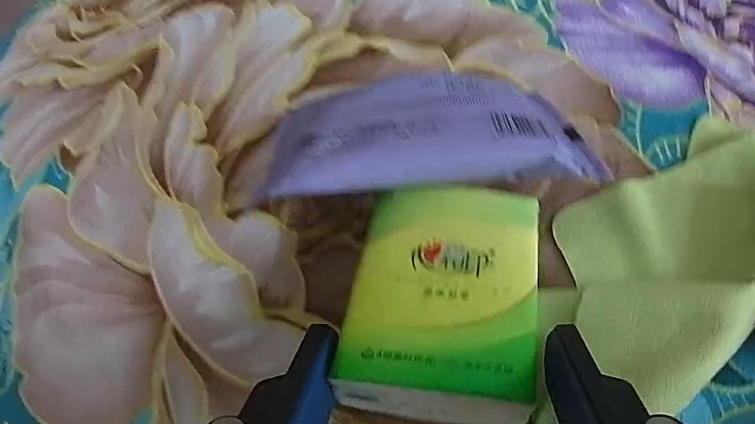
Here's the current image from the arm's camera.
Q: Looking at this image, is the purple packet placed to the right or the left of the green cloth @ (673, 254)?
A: Left.
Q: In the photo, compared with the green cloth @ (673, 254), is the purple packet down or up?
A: Up.
